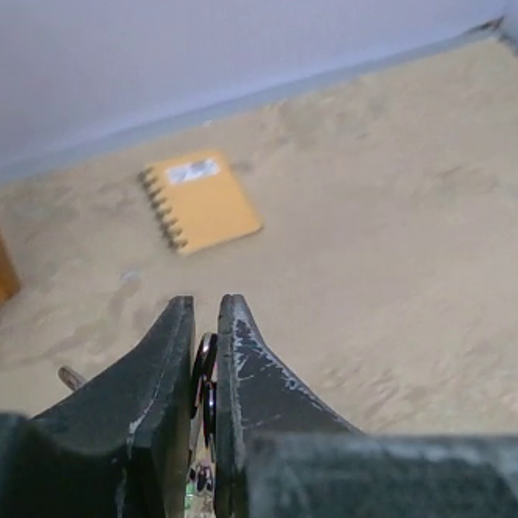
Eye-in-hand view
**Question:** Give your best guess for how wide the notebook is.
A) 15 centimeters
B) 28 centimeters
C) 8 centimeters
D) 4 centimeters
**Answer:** C) 8 centimeters

